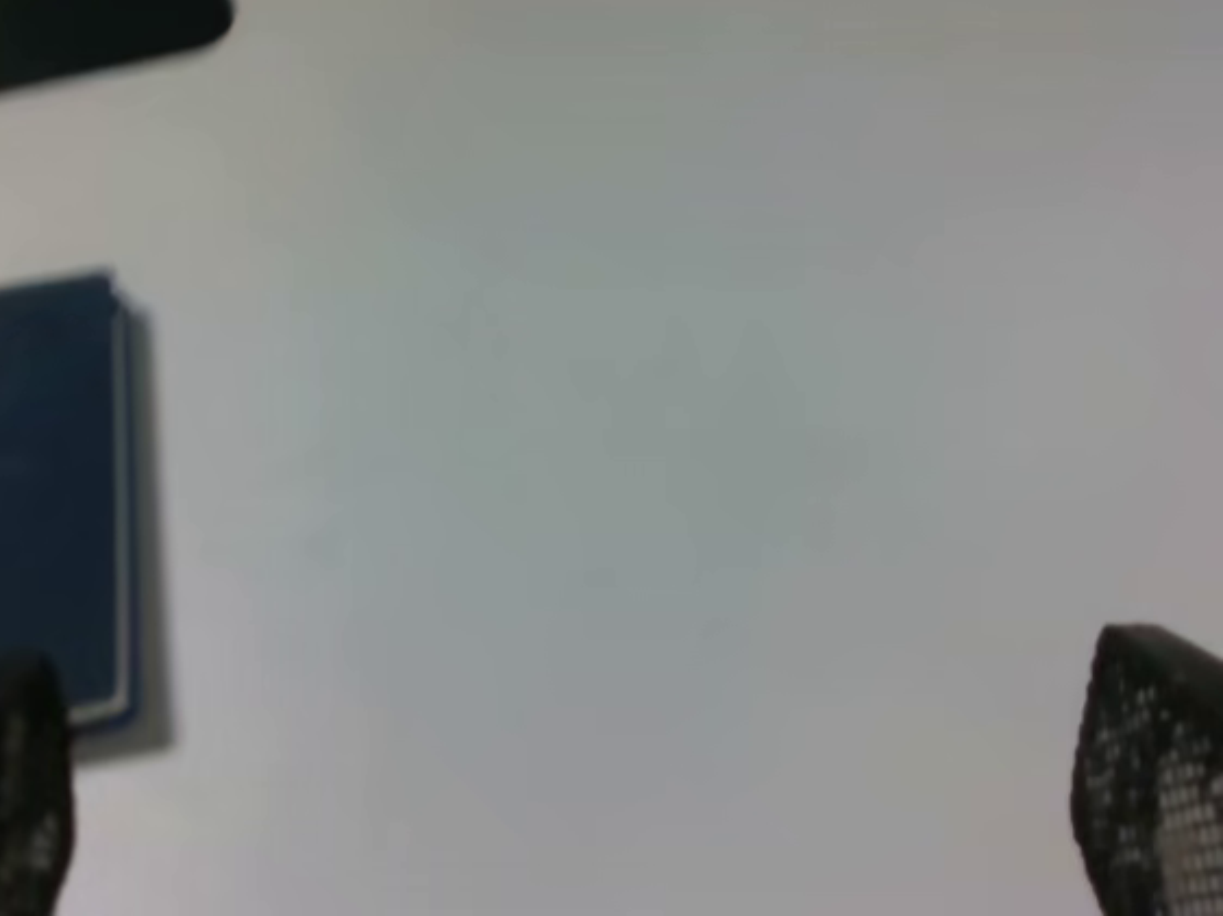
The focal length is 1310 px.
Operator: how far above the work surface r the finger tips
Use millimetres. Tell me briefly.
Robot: I'd estimate 239mm.
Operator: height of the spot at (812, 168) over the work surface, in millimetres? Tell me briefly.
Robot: It's 0mm up.
